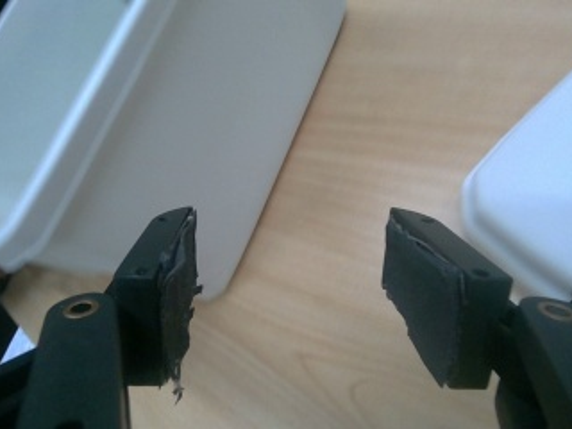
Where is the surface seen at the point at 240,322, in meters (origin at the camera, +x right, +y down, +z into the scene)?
(-0.026, 0.061, 0.218)

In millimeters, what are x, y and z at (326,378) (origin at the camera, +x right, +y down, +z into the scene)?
(19, 77, 184)

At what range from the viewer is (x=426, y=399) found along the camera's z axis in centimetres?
16.2

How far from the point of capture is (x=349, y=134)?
22.9cm

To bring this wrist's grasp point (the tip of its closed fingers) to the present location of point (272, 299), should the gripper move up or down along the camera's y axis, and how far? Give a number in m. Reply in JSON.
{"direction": "down", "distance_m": 0.040}

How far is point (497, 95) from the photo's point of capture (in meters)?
0.195

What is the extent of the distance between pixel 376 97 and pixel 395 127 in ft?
0.085

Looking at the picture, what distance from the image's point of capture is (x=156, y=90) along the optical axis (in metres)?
0.154

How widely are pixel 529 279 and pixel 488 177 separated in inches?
1.57

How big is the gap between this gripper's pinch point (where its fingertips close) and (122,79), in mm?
83

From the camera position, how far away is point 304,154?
0.239 metres

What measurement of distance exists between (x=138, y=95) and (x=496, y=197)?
0.141 m

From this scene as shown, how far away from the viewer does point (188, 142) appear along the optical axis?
17.5 centimetres

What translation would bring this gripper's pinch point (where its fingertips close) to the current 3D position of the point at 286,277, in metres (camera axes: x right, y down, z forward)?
(0.000, 0.028, 0.101)

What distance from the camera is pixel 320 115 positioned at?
245 millimetres

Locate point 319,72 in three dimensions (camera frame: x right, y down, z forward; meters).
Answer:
(0.021, -0.090, 0.248)

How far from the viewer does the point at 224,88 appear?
186 millimetres

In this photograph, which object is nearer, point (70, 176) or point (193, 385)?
point (70, 176)

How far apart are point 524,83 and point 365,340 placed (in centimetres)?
14.2

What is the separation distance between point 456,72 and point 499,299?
17.2 cm

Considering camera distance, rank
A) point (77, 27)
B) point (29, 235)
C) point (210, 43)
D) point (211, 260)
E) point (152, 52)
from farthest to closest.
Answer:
point (77, 27) → point (211, 260) → point (210, 43) → point (152, 52) → point (29, 235)

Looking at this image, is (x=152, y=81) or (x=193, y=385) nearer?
(x=152, y=81)

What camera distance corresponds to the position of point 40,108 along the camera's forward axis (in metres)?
0.261

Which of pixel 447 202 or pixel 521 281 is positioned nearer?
pixel 521 281

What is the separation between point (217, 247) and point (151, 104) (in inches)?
3.32

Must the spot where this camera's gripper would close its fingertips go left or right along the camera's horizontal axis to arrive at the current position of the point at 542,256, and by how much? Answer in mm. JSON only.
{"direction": "right", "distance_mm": 86}

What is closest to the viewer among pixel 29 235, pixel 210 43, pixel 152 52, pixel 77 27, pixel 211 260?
pixel 29 235
